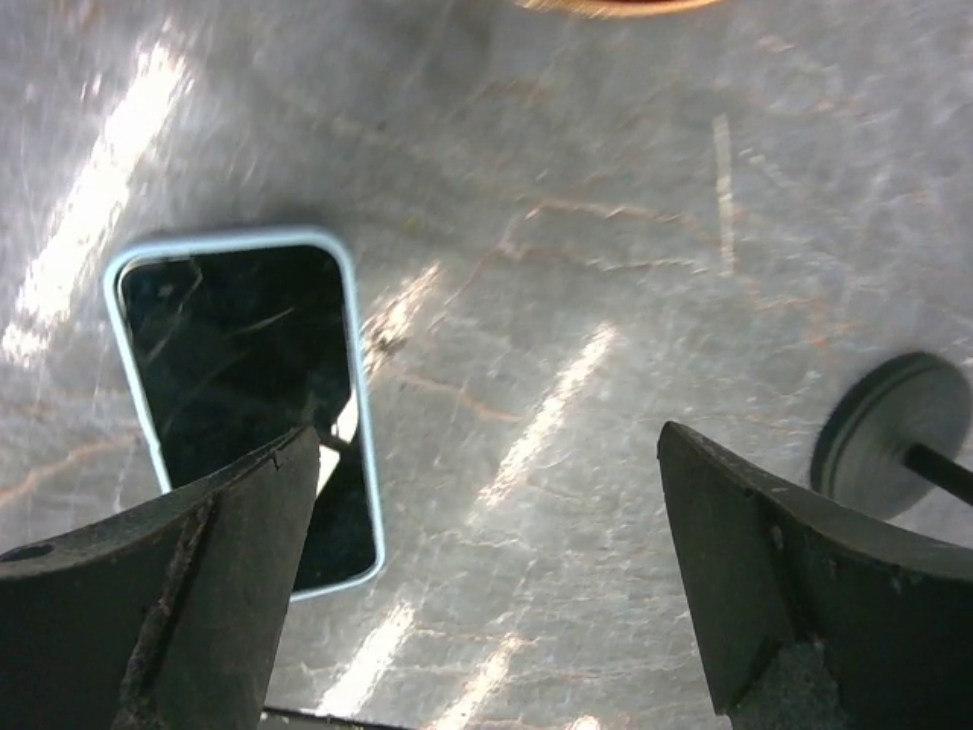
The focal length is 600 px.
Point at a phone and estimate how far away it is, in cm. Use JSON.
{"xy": [237, 326], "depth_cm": 19.8}
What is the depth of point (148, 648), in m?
0.078
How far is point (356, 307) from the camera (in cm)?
20.9
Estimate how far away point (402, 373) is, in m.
0.237
